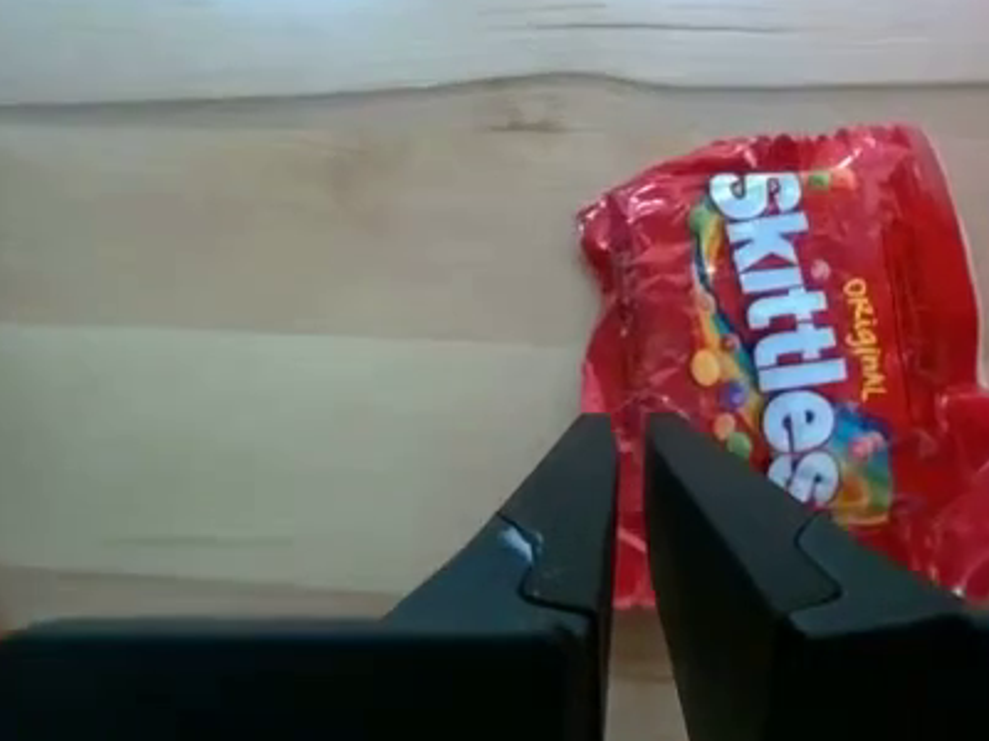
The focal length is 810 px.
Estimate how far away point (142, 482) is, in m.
0.145
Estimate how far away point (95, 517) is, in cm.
14.4
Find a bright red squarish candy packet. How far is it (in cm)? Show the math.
Position in the image: (777, 248)
Edge pixels: (584, 396), (977, 357)
Apparent size = √((977 - 584)² + (396 - 357)²) = 395 px
True size ≈ 6.6 cm
Depth = focal length · true size / apparent size = 810 · 6.6 / 395 = 13.5 cm
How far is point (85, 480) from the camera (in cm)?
14.7
